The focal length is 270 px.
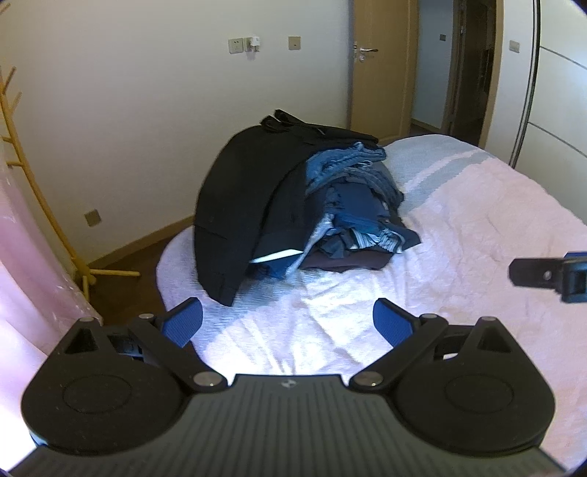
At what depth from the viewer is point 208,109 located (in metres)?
1.344

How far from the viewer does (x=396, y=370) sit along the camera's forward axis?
64mm

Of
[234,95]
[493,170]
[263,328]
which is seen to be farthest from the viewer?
[234,95]

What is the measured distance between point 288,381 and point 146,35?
1.519m

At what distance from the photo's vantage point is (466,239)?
682mm

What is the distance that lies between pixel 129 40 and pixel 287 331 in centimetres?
143.1

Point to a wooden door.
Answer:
(382, 73)

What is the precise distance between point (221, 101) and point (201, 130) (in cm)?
19.7

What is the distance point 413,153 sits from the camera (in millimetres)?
997

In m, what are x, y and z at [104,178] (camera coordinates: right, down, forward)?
(-1.005, -0.337, 1.182)

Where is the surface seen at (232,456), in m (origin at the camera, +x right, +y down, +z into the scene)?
(-0.011, 0.040, 0.038)

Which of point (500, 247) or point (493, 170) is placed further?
point (493, 170)

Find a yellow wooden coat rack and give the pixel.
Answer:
(44, 206)

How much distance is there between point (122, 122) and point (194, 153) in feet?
1.545

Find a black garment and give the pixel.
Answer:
[239,206]

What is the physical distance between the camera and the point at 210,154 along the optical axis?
1.500 meters

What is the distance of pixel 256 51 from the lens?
128.7 centimetres

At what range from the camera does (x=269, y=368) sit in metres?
0.442

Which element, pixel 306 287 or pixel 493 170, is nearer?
pixel 306 287

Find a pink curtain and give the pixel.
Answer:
(22, 279)

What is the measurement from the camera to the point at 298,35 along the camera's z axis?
53.26 inches
